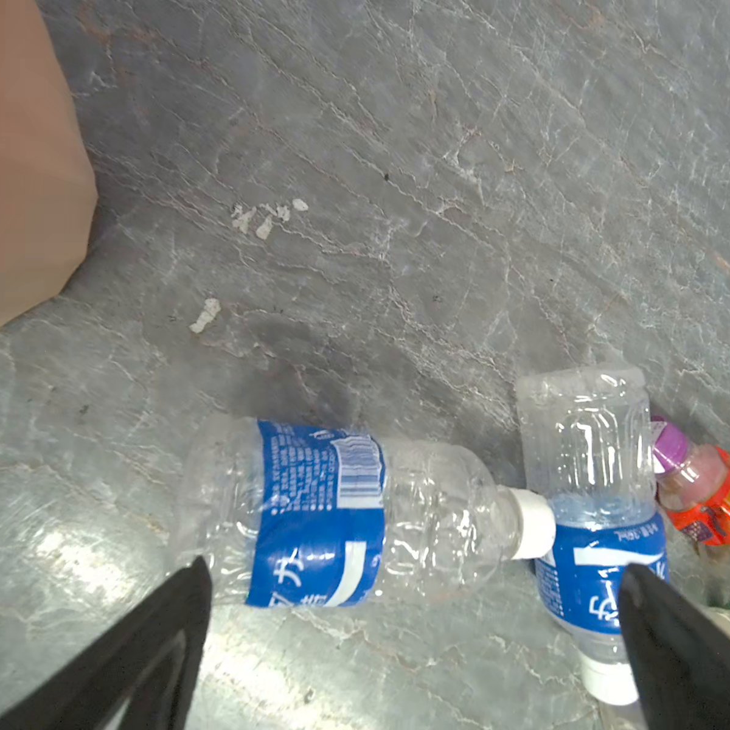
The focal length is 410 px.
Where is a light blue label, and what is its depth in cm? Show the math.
Position in the image: (323, 523)
Edges: (262, 514), (384, 522)
Size in the image = √((384 - 262)² + (522 - 514)²) = 122 px
Actual size ≈ 4.4 cm
Distance = focal length × actual size / size in the image = 410 × 4.4 / 122 = 14.8 cm
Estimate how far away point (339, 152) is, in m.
0.219
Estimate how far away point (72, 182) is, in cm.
13.9
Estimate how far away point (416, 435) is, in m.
0.225
